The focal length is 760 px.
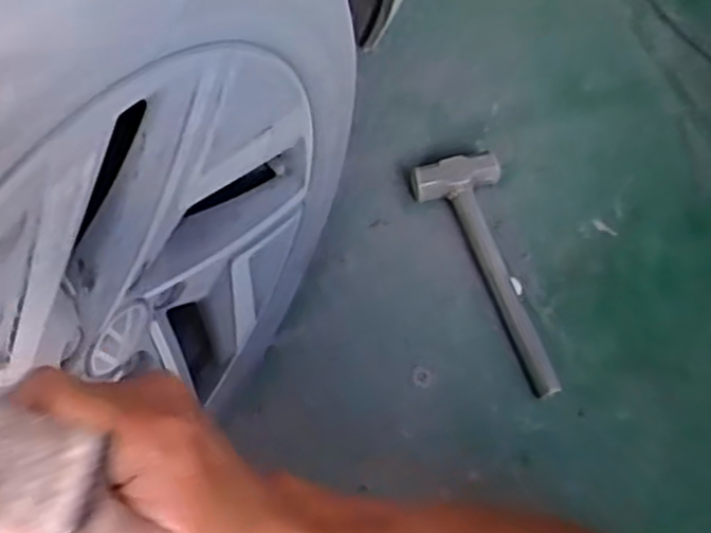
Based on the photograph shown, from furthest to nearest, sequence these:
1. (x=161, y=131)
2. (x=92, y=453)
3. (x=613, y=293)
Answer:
(x=613, y=293)
(x=161, y=131)
(x=92, y=453)

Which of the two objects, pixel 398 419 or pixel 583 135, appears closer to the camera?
pixel 398 419

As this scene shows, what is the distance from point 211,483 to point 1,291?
0.626 ft

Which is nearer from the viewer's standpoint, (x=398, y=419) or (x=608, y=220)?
(x=398, y=419)

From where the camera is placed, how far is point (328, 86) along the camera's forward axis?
629 millimetres

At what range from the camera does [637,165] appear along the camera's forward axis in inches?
38.01

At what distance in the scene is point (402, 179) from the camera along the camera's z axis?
1.025 metres

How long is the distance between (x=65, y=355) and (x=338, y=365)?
16.68 inches

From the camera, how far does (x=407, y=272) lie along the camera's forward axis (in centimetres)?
94.5

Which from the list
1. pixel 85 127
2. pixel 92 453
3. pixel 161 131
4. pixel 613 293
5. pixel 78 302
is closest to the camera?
pixel 92 453

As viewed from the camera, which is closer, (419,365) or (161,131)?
(161,131)

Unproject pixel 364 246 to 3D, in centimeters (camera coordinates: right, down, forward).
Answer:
(1.1, -2.4, 93.5)

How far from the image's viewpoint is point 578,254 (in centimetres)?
94.2

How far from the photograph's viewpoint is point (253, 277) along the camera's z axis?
0.708 m

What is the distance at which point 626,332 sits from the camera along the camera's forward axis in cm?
93.5

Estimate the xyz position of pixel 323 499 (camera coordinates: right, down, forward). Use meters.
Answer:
(-0.014, 0.100, 0.326)

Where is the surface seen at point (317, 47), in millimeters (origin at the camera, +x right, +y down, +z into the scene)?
(-28, -166, 573)

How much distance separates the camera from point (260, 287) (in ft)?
2.434

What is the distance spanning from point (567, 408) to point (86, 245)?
59.2 cm

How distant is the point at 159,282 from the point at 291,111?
6.61 inches

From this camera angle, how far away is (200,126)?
472 mm

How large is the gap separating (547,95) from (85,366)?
74.0cm

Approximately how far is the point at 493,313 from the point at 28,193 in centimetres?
64.9
